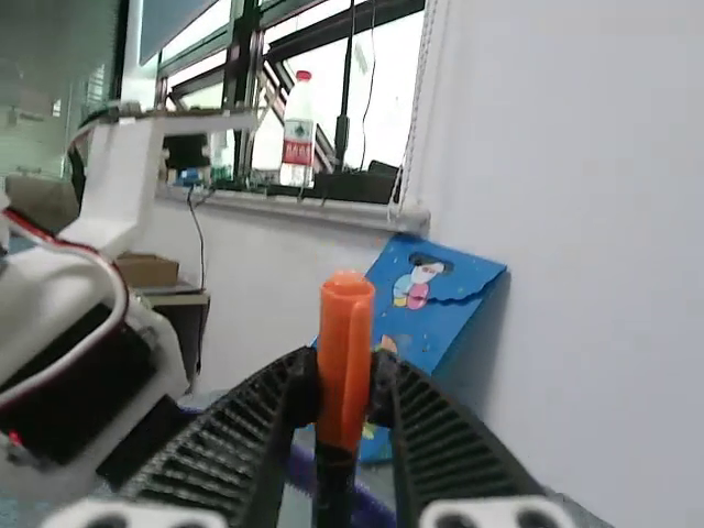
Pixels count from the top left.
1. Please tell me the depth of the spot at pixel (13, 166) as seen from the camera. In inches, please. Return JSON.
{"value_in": 96.5}
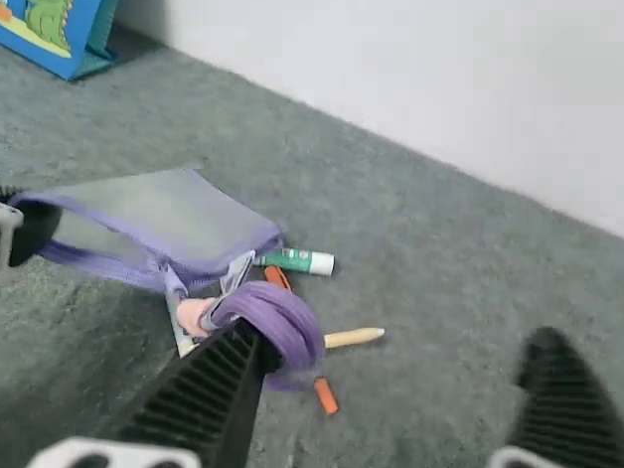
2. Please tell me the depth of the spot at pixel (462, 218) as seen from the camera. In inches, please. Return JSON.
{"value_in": 20.2}
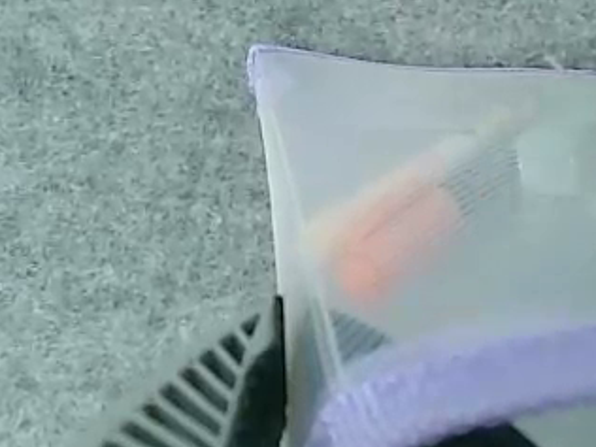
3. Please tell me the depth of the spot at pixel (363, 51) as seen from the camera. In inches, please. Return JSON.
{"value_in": 11.5}
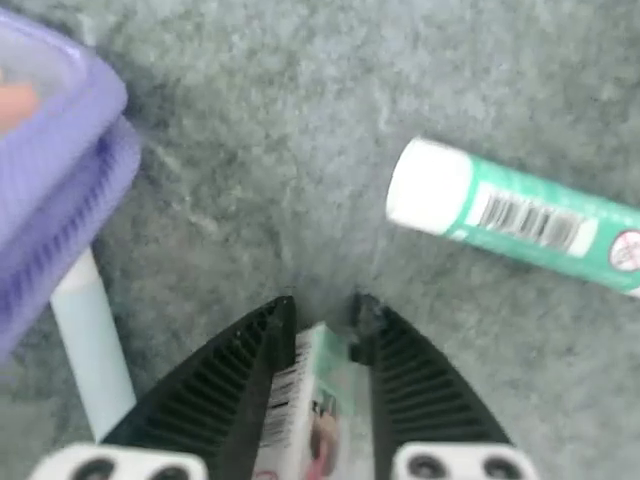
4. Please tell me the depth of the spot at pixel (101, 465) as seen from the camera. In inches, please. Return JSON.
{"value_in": 2.7}
